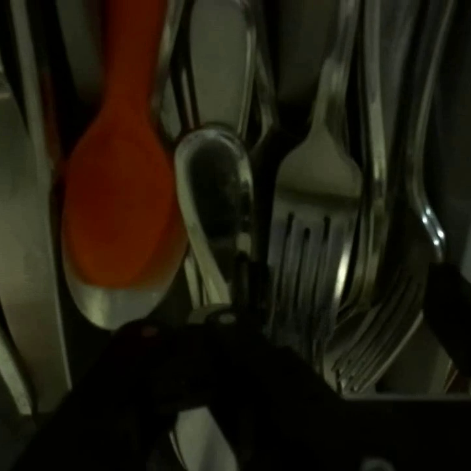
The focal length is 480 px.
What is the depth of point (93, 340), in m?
0.178
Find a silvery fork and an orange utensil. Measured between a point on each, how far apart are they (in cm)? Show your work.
Silvery fork: at (318, 174), depth ≈ 15.8 cm
Orange utensil: at (123, 239), depth ≈ 15.1 cm
Offset in the image plane ≈ 6.6 cm
Depth offset = 15.8 - 15.1 = 0.7 cm
Distance = sqrt(offset in the image plane^2 + depth offset^2) = sqrt(6.6^2 + 0.7^2) = 6.6 cm
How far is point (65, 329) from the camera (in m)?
0.172
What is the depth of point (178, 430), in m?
0.202
